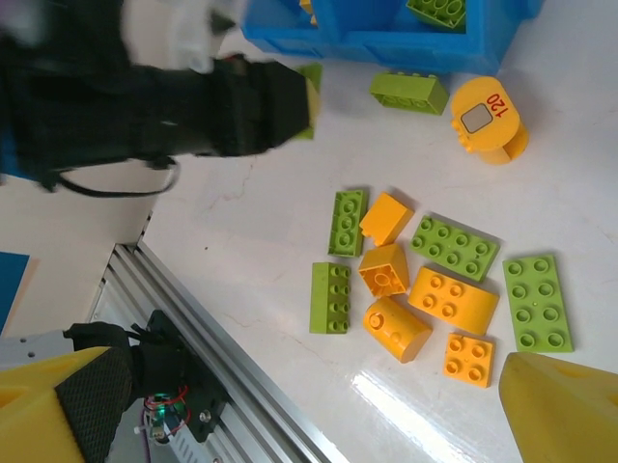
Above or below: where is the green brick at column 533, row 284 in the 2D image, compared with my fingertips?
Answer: above
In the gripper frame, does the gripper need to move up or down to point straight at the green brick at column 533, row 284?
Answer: down
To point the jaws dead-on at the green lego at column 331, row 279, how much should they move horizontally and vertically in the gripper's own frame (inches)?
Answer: right by 0.7 in; down by 4.8 in
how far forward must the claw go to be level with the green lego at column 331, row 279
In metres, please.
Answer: 0.219 m
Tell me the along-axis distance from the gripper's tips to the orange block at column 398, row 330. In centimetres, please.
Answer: 15.8 cm
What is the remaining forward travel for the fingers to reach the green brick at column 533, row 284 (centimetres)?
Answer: 14.6 cm
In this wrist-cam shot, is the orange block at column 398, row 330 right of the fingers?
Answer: yes
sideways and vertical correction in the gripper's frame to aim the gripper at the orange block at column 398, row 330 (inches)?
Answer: right by 2.6 in; down by 5.0 in
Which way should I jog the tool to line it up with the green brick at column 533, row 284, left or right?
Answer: right
